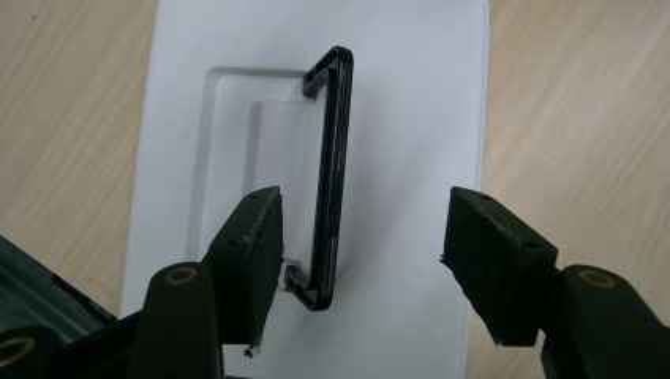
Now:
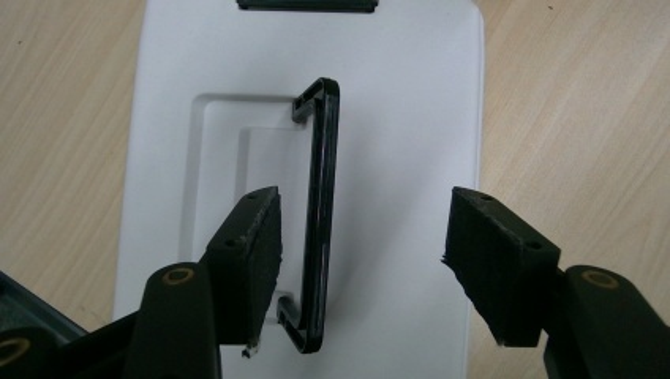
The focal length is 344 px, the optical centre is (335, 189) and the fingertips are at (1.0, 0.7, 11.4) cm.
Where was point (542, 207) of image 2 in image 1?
[543, 186]
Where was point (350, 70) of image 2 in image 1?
[361, 43]
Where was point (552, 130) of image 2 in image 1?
[553, 111]
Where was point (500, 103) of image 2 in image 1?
[503, 84]
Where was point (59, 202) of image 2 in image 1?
[69, 175]
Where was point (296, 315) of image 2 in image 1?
[305, 278]
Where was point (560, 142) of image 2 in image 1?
[560, 123]
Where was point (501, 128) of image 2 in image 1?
[504, 108]
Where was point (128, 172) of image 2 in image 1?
[140, 150]
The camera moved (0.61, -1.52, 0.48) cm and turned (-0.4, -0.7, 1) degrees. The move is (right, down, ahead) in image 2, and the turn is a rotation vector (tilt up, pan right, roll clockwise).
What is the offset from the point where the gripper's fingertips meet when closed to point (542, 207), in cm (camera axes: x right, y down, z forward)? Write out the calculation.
Same point in image 1: (543, 186)
Lens distortion: small
With the camera's turn undone = (543, 186) rotated by (0.4, 0.7, -1) degrees = (549, 180)
Shift in y = 180 - 207 = -27 px
Pixels from centre = 180 - 189 = -9 px
Depth = (focal length * move down - pixels from centre * move ahead) / shift = (344 * (-1.52) - (-9) * 0.48) / (-27) = (-522.88 - (-4.32)) / (-27) = -518.56 / (-27) = 19.2 cm
Right of the camera = (x - centre x) * depth / focal length = (542 - 335) * 19.2 / 344 = 11.6 cm
Down from the camera = (y - centre y) * depth / focal length = (207 - 189) * 19.2 / 344 = 1.0 cm
Offset = (right, down, depth) - fingertips = (11.6, 1.0, 19.2) - (1.0, 0.7, 11.4) = (10.6, 0.3, 7.8) cm
Between the fingers? no
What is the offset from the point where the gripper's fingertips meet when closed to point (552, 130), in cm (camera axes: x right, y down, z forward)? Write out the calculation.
Same point in image 1: (553, 111)
Lens distortion: small
With the camera's turn undone = (553, 111) rotated by (0.4, 0.7, -1) degrees = (558, 104)
Shift in y = 104 - 130 = -26 px
Pixels from centre = 104 - 189 = -85 px
Depth = (focal length * move down - pixels from centre * move ahead) / shift = (344 * (-1.52) - (-85) * 0.48) / (-26) = (-522.88 - (-40.8)) / (-26) = -482.08 / (-26) = 18.5 cm
Right of the camera = (x - centre x) * depth / focal length = (552 - 335) * 18.5 / 344 = 11.7 cm
Down from the camera = (y - centre y) * depth / focal length = (130 - 189) * 18.5 / 344 = -3.2 cm
Offset = (right, down, depth) - fingertips = (11.7, -3.2, 18.5) - (1.0, 0.7, 11.4) = (10.7, -3.9, 7.1) cm
Between the fingers? no
